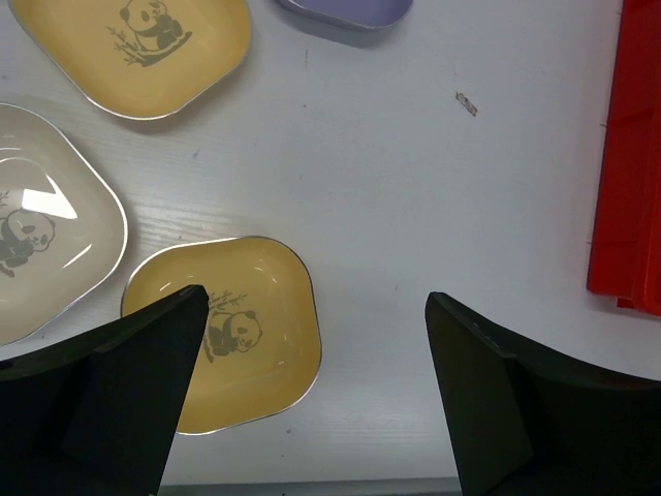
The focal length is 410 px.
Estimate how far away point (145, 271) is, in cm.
29.5
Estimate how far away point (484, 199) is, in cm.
42.5
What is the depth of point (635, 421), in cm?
4.9
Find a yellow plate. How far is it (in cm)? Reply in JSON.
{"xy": [260, 351], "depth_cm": 34.7}
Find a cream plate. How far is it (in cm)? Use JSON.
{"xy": [63, 219], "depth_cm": 30.1}
